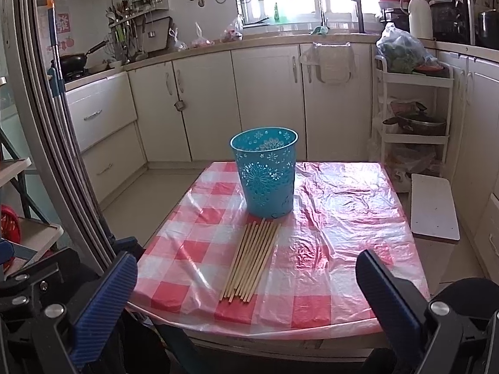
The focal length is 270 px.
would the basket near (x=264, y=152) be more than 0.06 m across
yes
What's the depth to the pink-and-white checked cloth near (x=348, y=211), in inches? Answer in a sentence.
In camera coordinates, the pink-and-white checked cloth near (x=348, y=211) has a depth of 20.6 in.
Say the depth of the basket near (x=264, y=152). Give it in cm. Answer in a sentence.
The camera is separated from the basket near (x=264, y=152) by 45.7 cm.
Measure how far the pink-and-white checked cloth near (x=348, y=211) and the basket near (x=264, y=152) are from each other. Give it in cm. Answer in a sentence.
The direct distance between the pink-and-white checked cloth near (x=348, y=211) and the basket near (x=264, y=152) works out to 22.4 cm.
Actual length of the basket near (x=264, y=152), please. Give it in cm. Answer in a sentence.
End to end, the basket near (x=264, y=152) spans about 19.3 cm.
